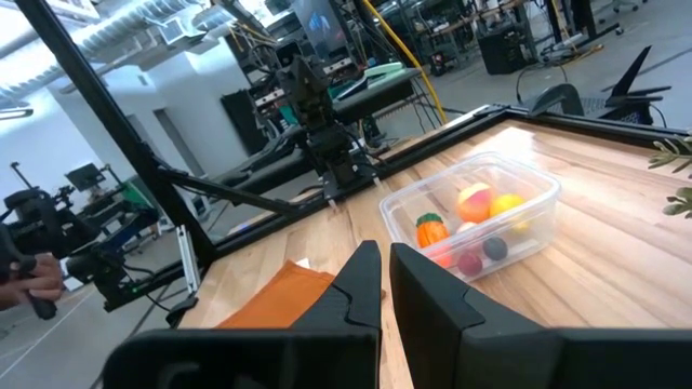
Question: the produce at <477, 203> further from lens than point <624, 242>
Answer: yes

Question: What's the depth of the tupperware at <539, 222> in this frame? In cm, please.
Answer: 34.3 centimetres.

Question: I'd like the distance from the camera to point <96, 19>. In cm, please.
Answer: That's 352.4 centimetres.

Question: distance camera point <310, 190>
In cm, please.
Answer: About 90.5 centimetres from the camera.

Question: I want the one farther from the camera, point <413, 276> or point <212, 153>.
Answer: That would be point <212, 153>.

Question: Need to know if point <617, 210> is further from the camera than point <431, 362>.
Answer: yes

